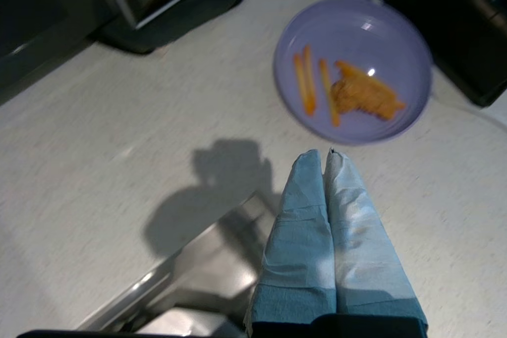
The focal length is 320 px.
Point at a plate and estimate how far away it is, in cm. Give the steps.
Pixel: (356, 31)
Edge pixels: (274, 72), (430, 72)
Size in the image = 430 - 274 = 156 px
True size ~ 19.5 cm
Depth = focal length * true size / size in the image = 320 * 19.5 / 156 = 40.0 cm
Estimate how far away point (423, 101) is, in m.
0.386
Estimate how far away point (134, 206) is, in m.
0.347
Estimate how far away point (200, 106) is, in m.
0.375
